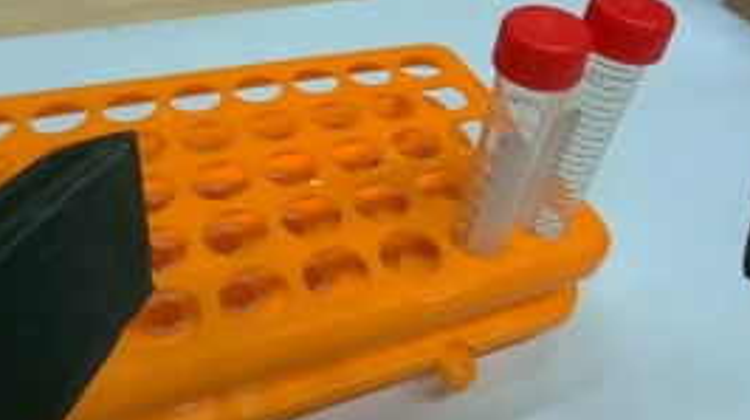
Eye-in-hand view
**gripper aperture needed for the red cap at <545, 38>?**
approx. 1.9 cm

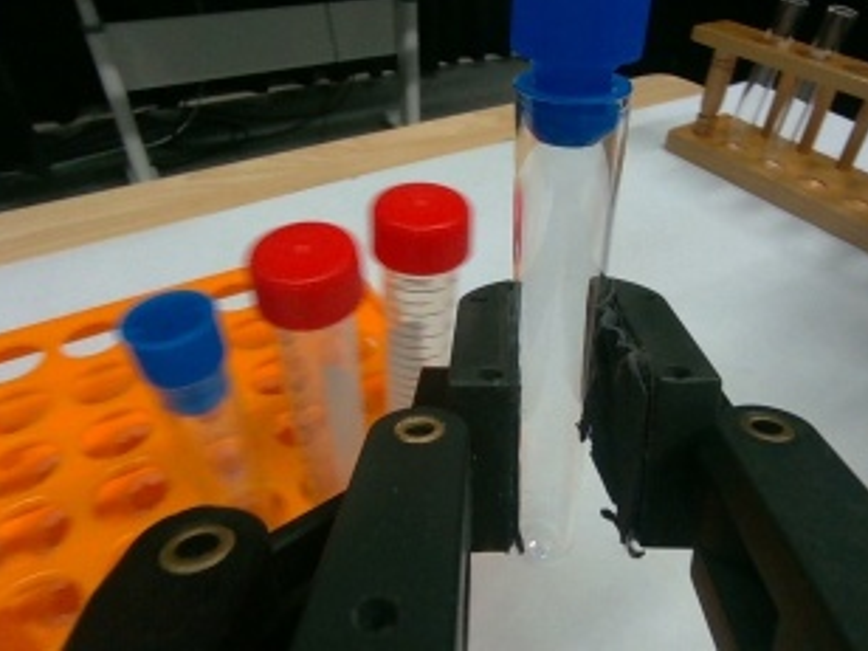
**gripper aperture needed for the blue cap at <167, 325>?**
approx. 1.4 cm

